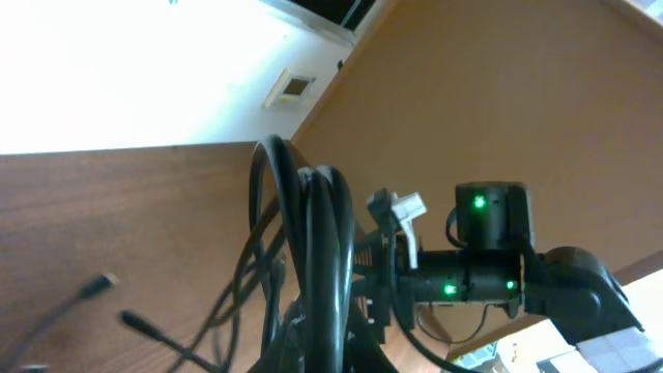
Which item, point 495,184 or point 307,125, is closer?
point 495,184

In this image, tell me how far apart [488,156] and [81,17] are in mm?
832

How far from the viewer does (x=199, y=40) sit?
61.6 cm

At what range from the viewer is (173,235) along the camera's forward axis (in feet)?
2.08

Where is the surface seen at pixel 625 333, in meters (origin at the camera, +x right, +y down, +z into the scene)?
(0.248, 0.123, 0.282)

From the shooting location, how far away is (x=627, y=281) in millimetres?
704

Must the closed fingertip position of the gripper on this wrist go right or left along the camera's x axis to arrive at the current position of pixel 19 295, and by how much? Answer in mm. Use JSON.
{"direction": "left", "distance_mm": 405}

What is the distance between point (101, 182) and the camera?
612 mm

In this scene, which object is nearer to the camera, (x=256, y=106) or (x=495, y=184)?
(x=495, y=184)

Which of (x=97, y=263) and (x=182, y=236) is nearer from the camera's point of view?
(x=97, y=263)

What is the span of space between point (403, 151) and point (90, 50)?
2.381 ft

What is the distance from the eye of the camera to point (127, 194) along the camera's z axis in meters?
0.63

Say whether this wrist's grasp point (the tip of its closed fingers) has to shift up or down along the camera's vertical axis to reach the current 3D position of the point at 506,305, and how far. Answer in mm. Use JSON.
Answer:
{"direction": "down", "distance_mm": 88}

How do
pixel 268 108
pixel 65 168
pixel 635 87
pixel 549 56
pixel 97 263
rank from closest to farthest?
pixel 97 263 → pixel 65 168 → pixel 635 87 → pixel 549 56 → pixel 268 108

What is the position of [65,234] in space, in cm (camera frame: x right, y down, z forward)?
(-41.4, 7.4, 51.7)

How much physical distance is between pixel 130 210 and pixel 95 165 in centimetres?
11.7

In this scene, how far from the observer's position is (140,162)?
0.70 metres

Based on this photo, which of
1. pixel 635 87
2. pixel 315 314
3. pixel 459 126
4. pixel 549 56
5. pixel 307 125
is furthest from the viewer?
pixel 307 125

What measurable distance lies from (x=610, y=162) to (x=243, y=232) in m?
0.79

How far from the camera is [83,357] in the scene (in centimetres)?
43.0

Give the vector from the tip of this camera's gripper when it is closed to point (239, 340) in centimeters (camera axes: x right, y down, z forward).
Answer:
(-15.7, 22.9, 47.9)

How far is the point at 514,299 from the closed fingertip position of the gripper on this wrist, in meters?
0.31

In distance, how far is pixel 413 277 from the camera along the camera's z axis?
13.61 inches

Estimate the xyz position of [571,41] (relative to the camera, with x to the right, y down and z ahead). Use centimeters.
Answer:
(50.4, -30.6, 70.2)

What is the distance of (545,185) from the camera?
765mm

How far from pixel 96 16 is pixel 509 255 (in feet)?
2.02

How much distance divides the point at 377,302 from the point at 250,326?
0.38 metres
